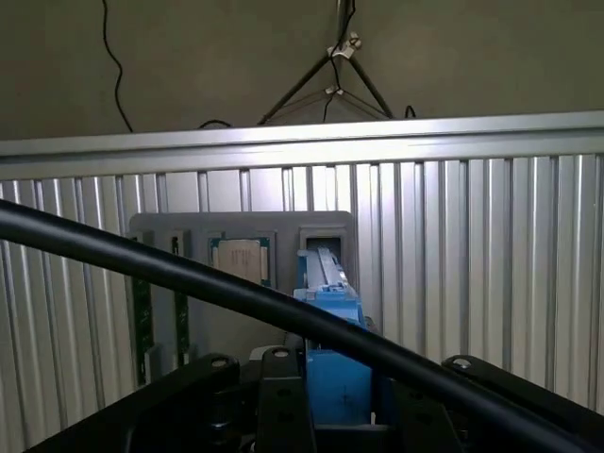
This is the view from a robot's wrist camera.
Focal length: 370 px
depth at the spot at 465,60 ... 1.129 m
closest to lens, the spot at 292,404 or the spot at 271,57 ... the spot at 292,404
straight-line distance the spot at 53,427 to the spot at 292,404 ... 0.413 m
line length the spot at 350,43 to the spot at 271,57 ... 0.457 m
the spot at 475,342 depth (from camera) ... 0.346 m
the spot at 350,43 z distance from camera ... 0.751 m
